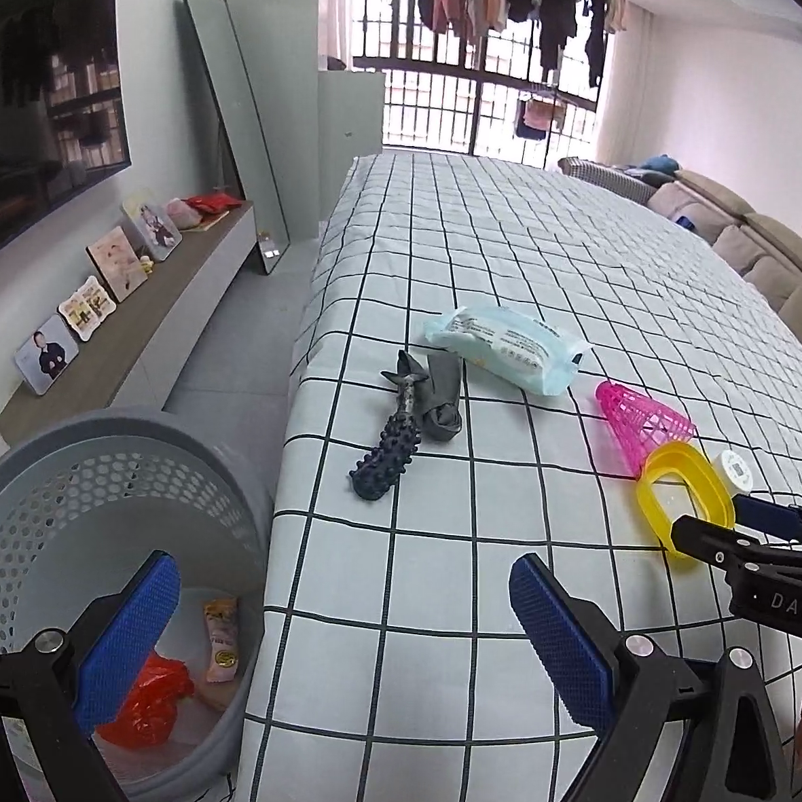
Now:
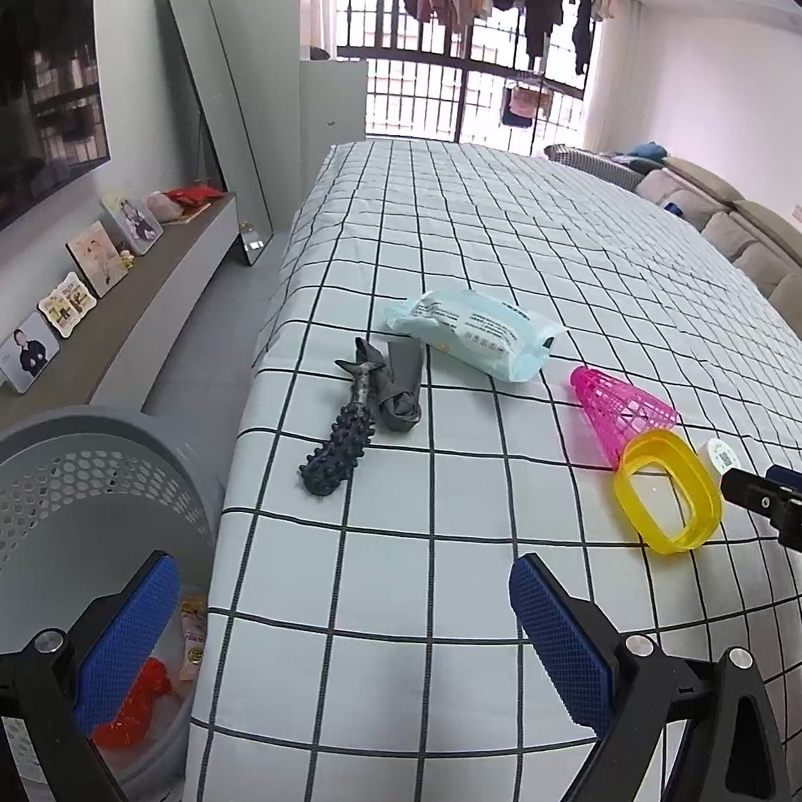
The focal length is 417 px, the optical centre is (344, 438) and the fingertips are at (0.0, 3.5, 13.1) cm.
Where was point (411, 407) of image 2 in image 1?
[453, 418]
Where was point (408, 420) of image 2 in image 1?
[450, 430]
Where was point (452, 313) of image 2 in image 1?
[488, 329]
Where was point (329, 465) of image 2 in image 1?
[379, 471]
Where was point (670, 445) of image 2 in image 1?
[687, 457]
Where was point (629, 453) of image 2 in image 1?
[650, 463]
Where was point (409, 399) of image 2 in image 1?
[451, 410]
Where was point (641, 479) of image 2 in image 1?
[661, 488]
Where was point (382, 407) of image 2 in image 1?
[426, 416]
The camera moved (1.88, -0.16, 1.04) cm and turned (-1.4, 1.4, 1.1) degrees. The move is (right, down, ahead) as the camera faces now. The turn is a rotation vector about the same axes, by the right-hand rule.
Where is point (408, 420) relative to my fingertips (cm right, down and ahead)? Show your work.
In image 1: (450, 430)
Lens distortion: too large to triangulate
Depth ≈ 20.4 cm
Right of the camera = (x - centre x) * depth / focal length = (408 - 344) * 20.4 / 417 = 3.1 cm
Down from the camera = (y - centre y) * depth / focal length = (420 - 438) * 20.4 / 417 = -0.9 cm
From the fingertips = (right, down, depth) - fingertips = (3.1, -0.9, 20.4) - (0.0, 3.5, 13.1) = (3.1, -4.4, 7.3) cm
Would the fingertips close on that exact spot? no
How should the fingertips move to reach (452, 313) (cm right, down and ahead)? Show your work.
In image 1: (488, 329)
Lens distortion: too large to triangulate
Depth ≈ 23.3 cm
Right of the camera ≈ 6.4 cm
Down from the camera ≈ -7.4 cm
From the fingertips = (right, down, depth) - fingertips = (6.4, -7.4, 23.3) - (0.0, 3.5, 13.1) = (6.4, -10.9, 10.2) cm
Would the fingertips close on that exact spot? no
